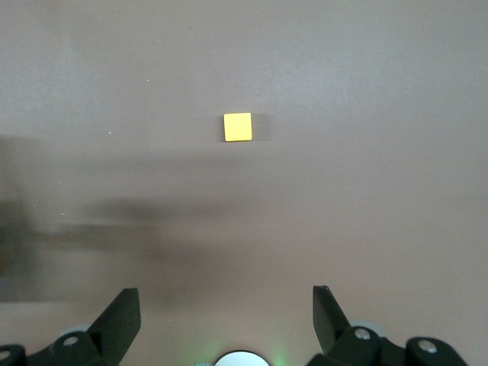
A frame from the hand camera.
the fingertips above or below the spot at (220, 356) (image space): Above.
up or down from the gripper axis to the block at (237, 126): Up.
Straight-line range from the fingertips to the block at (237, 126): 16.9in.
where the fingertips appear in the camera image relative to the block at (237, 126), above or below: Below.
